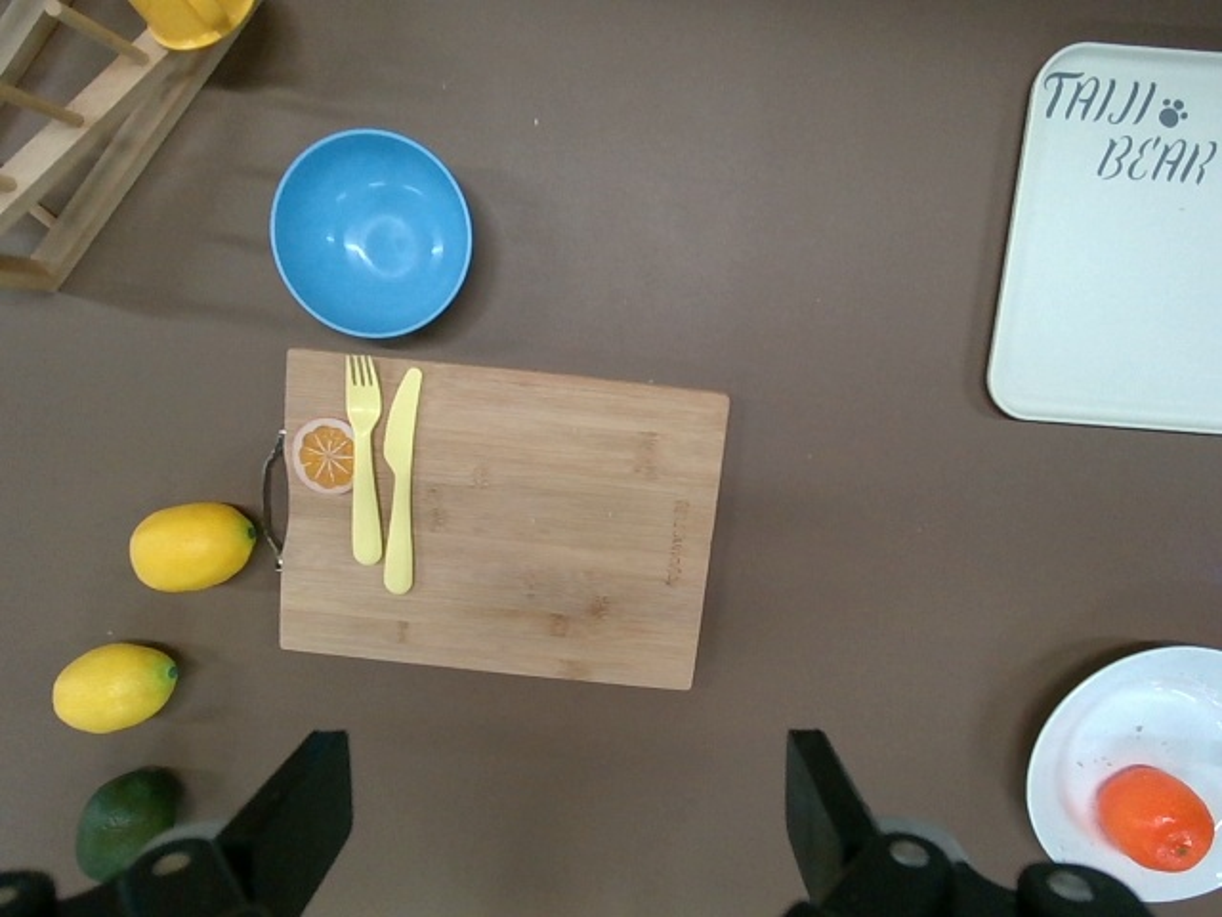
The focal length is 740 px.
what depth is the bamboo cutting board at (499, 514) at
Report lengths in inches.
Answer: 22.5 inches
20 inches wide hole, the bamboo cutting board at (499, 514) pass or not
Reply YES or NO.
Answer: YES
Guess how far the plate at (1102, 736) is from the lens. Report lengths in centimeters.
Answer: 61.2 centimeters
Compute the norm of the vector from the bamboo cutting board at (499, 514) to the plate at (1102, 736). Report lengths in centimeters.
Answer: 53.2 centimeters
